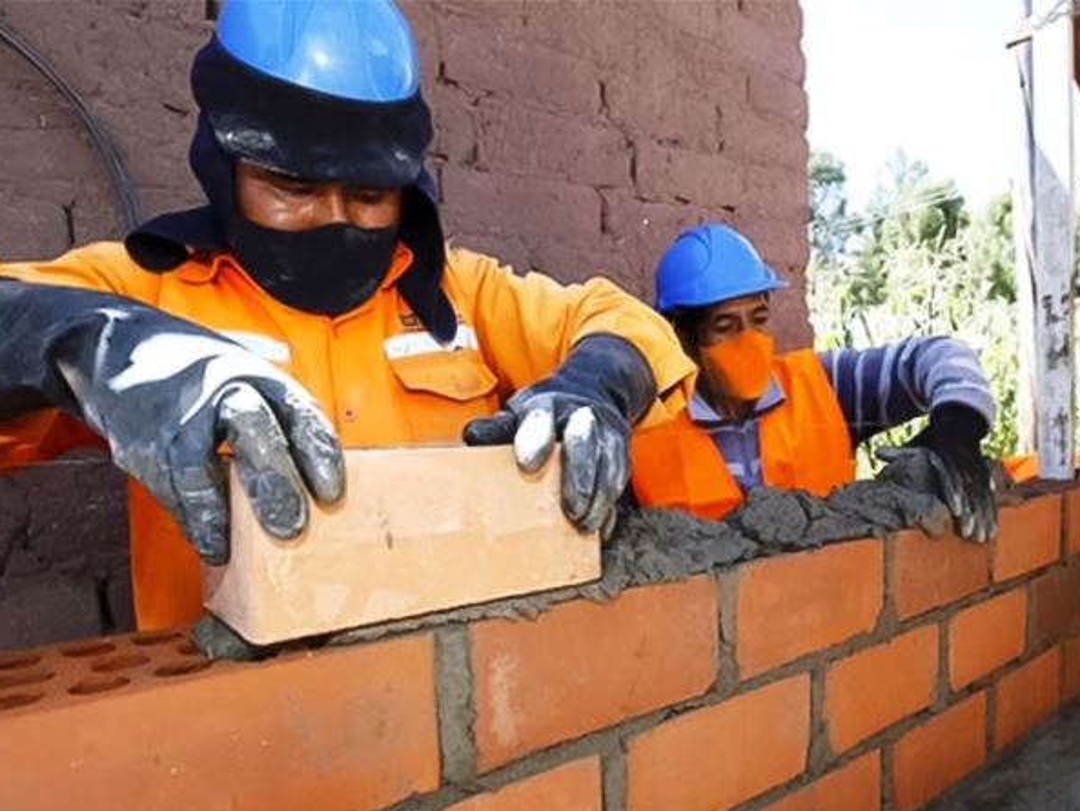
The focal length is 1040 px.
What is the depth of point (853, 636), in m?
1.166
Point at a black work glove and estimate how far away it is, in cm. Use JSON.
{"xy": [578, 423], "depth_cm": 90.6}
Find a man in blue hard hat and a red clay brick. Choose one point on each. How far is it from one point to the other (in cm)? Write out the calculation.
Man in blue hard hat: pixel (804, 400), depth ≈ 203.3 cm
Red clay brick: pixel (590, 666), depth ≈ 95.0 cm
Gap across the image ≈ 49.6 cm
Depth gap = 203.3 − 95.0 = 108.3 cm
Distance = √(gap across the image² + depth gap²) = √(49.6² + 108.3²) = 119.1 cm
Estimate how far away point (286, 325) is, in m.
1.197
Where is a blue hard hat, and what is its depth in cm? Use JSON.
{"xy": [711, 270], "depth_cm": 190.2}
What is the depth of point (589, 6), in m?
1.982
